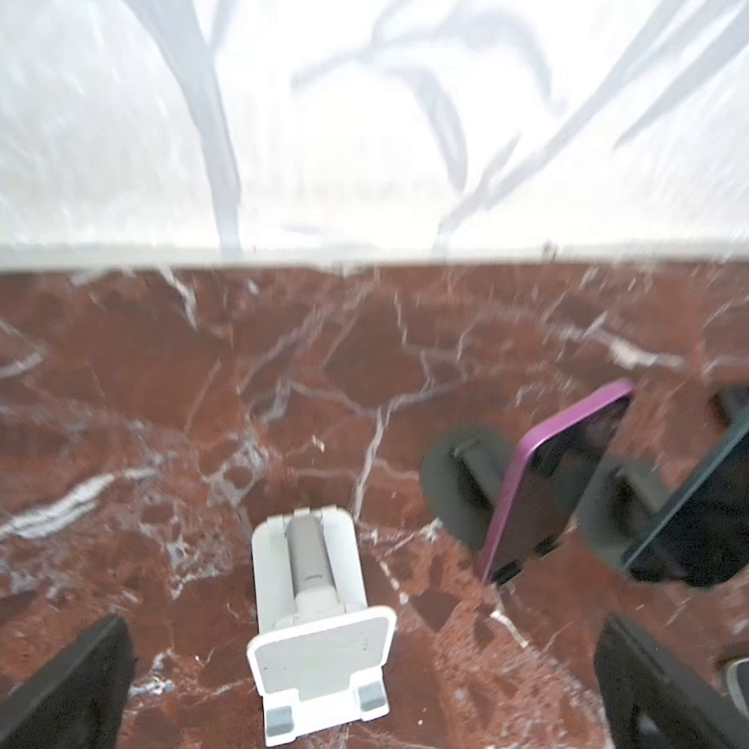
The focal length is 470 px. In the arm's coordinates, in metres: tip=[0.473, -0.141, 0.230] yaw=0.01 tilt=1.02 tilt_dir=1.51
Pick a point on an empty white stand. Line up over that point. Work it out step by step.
Empty white stand: pixel (313, 655)
Spot straight below the gripper: (322, 668)
Gap right in the image ≈ -0.005 m
Gap up in the image ≈ 0.004 m
Image right, in the arm's axes = (cos(yaw), sin(yaw)) = (cos(0.01), sin(0.01)) = (1.000, 0.010)
Image up, in the arm's axes = (-sin(yaw), cos(yaw)) = (-0.010, 1.000)
Move = gap right * image right + gap up * image up = -0.005 * (1.000, 0.010) + 0.004 * (-0.010, 1.000) = (-0.005, 0.004) m
Goal = tip + move = (0.473, -0.141) + (-0.005, 0.004) = (0.468, -0.137) m
Distance to move = sqrt((-0.005)^2 + 0.004^2) = 0.006 m
Lined up to begin with (within 0.02 m)? 0.006 < 0.02, so yes
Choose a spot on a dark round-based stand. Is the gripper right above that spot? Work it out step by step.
Dark round-based stand: pixel (459, 480)
Spot straight below the gripper: (322, 668)
Gap right in the image ≈ 0.096 m
Gap up in the image ≈ 0.111 m
Image right, in the arm's axes = (cos(yaw), sin(yaw)) = (cos(0.01), sin(0.01)) = (1.000, 0.010)
Image up, in the arm's axes = (-sin(yaw), cos(yaw)) = (-0.010, 1.000)
Move = gap right * image right + gap up * image up = 0.096 * (1.000, 0.010) + 0.111 * (-0.010, 1.000) = (0.095, 0.112) m
Goal = tip + move = (0.473, -0.141) + (0.095, 0.112) = (0.568, -0.029) m
Distance to move = sqrt(0.095^2 + 0.112^2) = 0.147 m
Lined up (within 0.02 m)? 0.147 >= 0.02, so no
